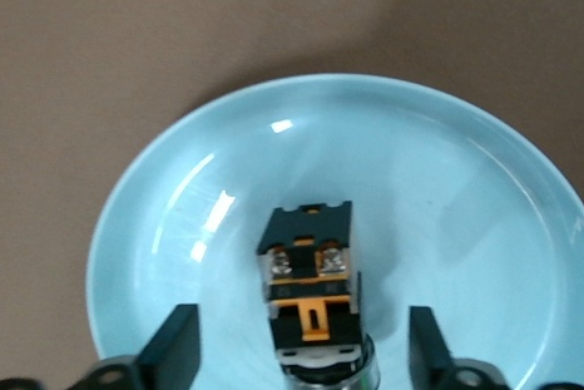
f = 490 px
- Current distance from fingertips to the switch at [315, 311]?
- ~2.5 cm
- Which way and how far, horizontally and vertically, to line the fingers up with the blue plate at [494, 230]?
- Right: 6.6 cm / up: 3.7 cm
